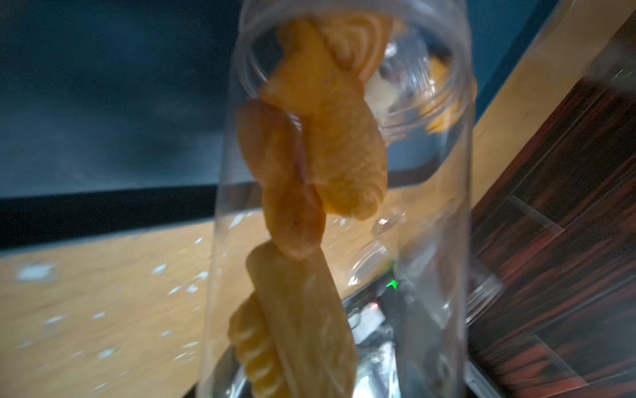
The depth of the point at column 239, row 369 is 6.8 centimetres.
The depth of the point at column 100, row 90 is 6.4 centimetres.
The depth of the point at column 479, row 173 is 39.7 centimetres.
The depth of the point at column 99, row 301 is 11.0 centimetres.
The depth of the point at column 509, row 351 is 59.4 centimetres.
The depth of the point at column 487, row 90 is 19.0 centimetres.
